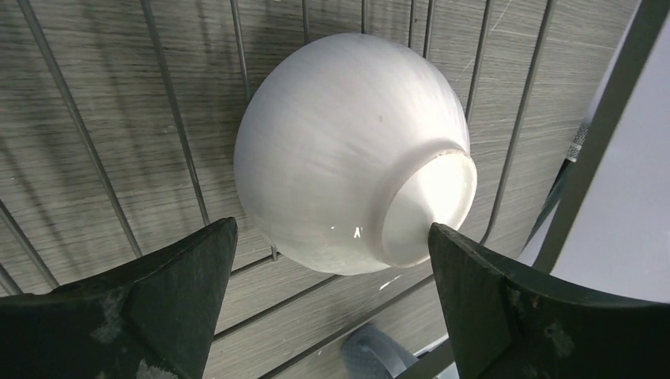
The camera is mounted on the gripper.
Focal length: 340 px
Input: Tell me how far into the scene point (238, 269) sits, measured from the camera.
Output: Approximately 21.4 centimetres.
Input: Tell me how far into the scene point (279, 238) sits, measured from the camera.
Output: Approximately 14.0 centimetres.
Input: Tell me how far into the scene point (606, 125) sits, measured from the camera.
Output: Approximately 14.7 centimetres.
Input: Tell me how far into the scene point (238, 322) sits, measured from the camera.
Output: Approximately 23.5 centimetres.
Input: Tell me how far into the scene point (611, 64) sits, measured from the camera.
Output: Approximately 39.2 centimetres.
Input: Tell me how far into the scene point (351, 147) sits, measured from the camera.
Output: Approximately 12.1 centimetres.
